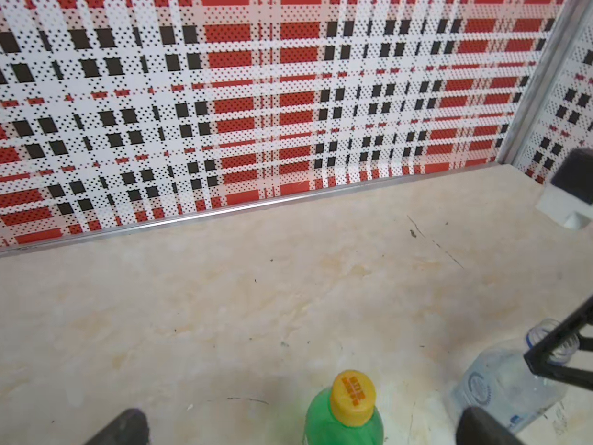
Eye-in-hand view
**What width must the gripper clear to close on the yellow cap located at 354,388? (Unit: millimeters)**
29mm or so.

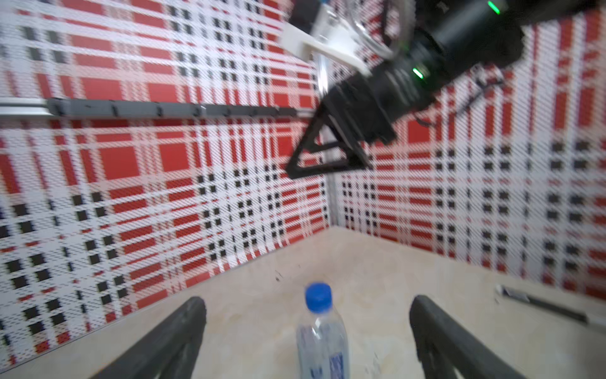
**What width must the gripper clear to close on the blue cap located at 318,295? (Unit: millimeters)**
31mm or so.

